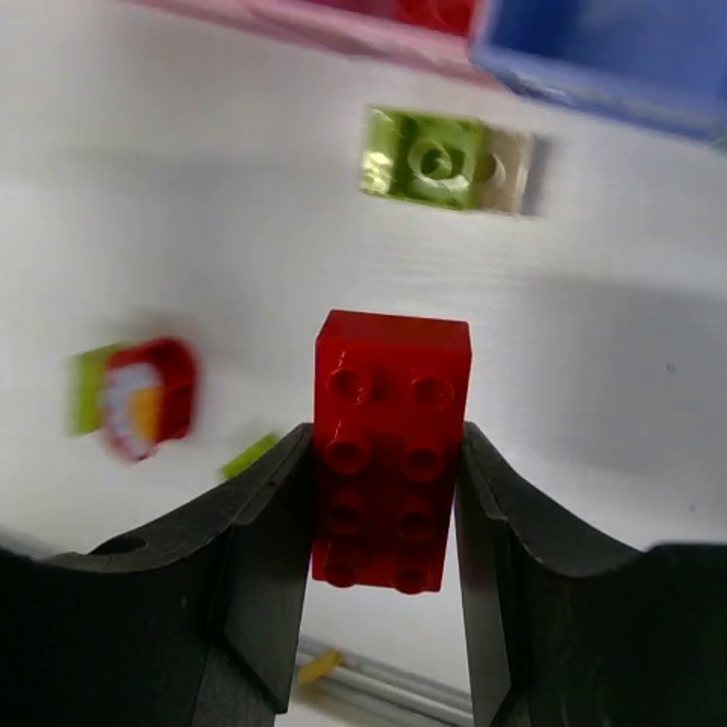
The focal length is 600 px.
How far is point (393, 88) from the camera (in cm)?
24.9
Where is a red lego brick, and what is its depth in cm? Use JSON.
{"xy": [393, 379], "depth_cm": 12.1}
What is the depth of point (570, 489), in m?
0.268
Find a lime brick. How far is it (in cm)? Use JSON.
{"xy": [443, 161], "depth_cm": 21.3}
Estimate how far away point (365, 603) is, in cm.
32.3
